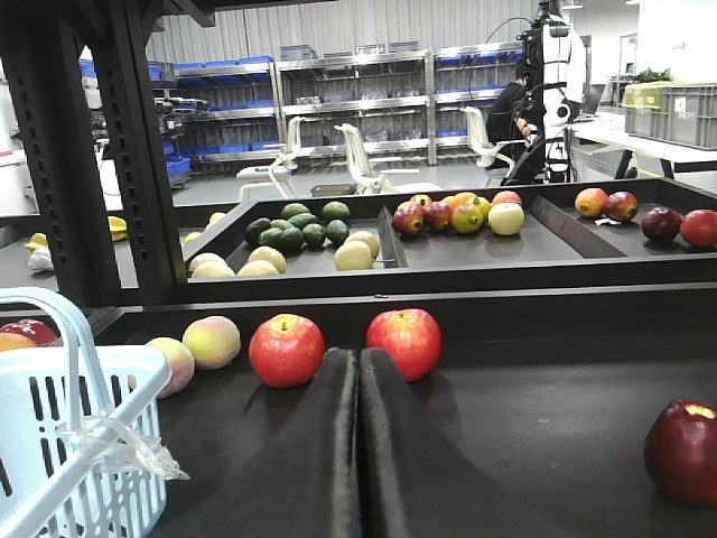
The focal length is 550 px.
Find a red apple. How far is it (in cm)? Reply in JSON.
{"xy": [287, 348], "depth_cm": 69.6}
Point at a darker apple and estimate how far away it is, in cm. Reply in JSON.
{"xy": [621, 206], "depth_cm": 134.5}
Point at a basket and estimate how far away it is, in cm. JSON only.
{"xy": [58, 495], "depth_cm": 34.1}
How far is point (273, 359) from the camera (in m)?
0.694
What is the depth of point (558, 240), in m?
1.288
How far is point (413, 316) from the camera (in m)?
0.718
